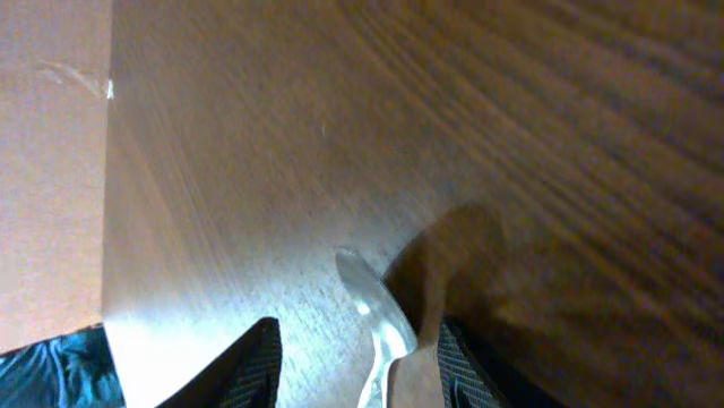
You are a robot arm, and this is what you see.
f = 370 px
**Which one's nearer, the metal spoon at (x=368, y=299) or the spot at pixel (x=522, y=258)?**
the spot at pixel (x=522, y=258)

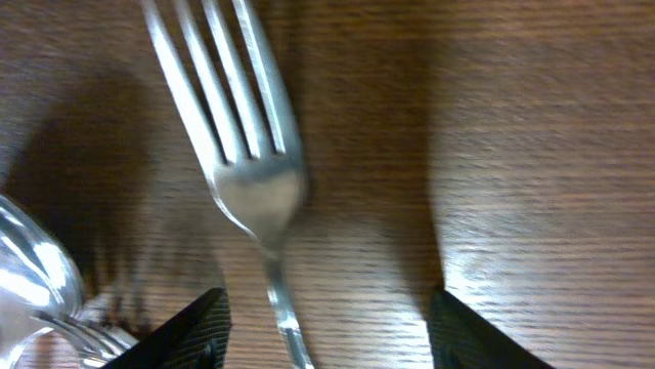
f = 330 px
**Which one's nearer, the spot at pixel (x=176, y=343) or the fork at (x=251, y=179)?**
the spot at pixel (x=176, y=343)

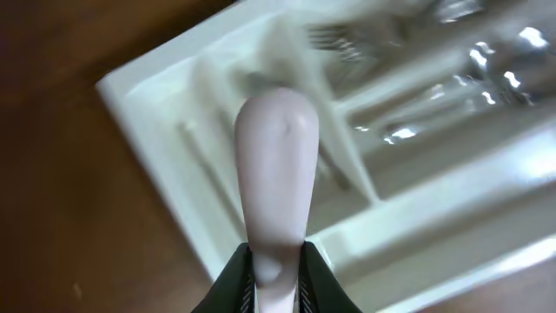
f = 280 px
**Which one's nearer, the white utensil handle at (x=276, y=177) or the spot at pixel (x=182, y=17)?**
the white utensil handle at (x=276, y=177)

